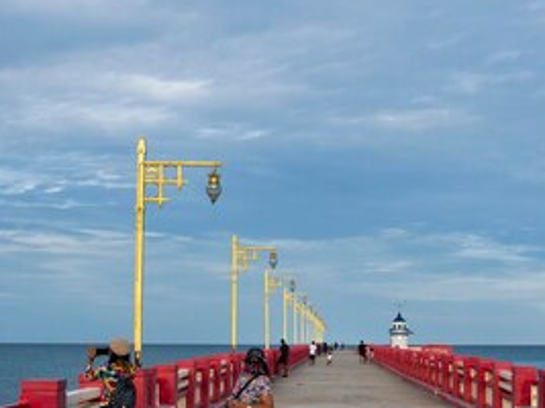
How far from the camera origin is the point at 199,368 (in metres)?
26.7

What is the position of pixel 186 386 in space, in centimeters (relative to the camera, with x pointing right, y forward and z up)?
(-185, 2472, -396)

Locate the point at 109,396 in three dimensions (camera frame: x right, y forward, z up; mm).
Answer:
(-1896, 13357, -2252)

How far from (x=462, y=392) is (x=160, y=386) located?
37.6 feet

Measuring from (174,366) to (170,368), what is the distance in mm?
130

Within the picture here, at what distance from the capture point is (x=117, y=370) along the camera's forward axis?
44.2 feet

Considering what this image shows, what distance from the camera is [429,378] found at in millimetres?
40260

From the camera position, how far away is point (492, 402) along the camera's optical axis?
25.1 m

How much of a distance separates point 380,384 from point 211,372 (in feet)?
60.5

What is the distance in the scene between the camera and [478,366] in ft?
90.1

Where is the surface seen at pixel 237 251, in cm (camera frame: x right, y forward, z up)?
(-158, 5233, -222)

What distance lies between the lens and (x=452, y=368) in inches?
1299

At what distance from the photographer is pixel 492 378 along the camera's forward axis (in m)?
25.0

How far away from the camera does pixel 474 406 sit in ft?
90.8

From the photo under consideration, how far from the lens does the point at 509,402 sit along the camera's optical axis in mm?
23332
